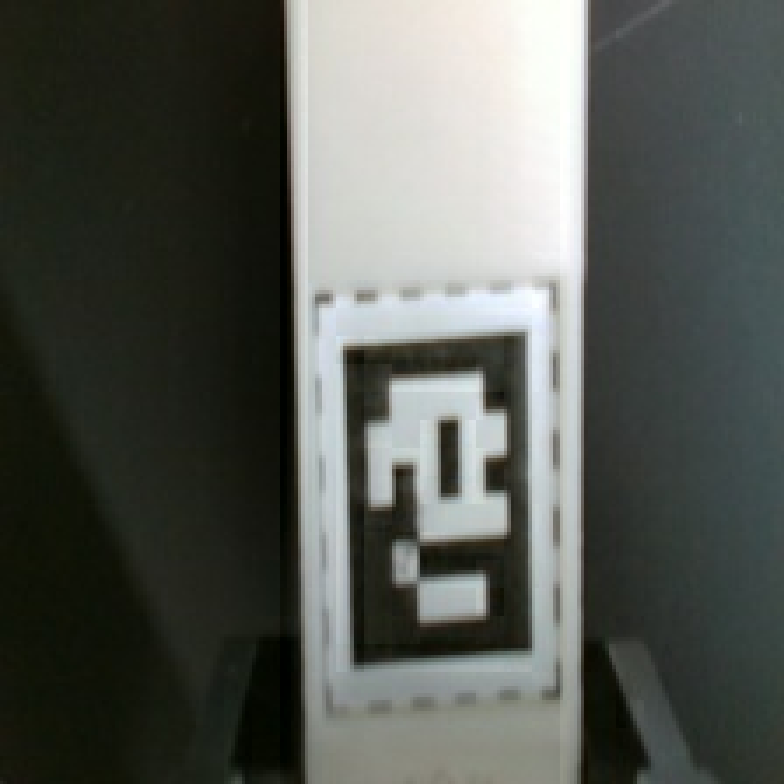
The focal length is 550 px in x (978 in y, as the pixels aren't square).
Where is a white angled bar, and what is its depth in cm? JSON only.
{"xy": [439, 145], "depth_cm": 5.4}
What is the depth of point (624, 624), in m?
0.090
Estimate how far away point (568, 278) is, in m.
0.055
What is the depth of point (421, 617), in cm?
5.7
